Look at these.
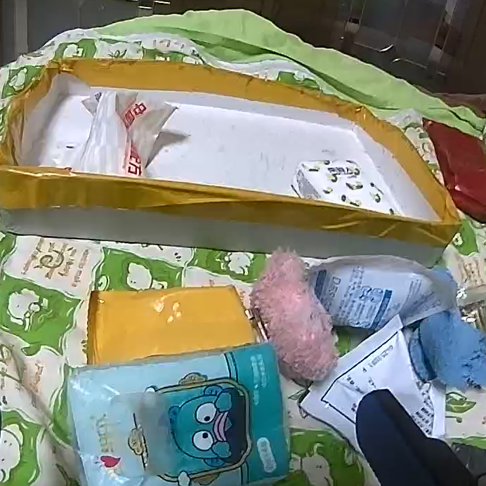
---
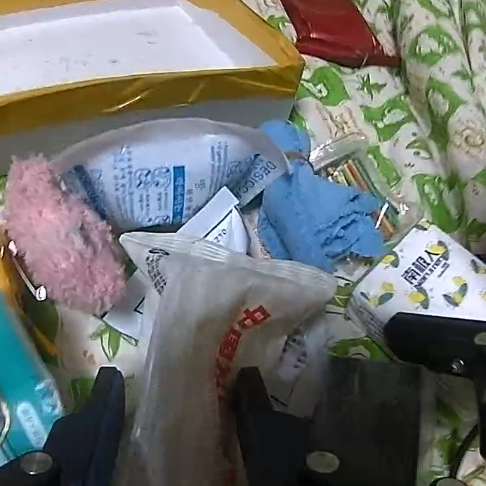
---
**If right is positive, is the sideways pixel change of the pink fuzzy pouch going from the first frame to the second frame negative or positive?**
negative

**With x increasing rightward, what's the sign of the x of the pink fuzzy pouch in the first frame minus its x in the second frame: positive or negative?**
positive

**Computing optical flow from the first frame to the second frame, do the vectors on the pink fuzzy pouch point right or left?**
left

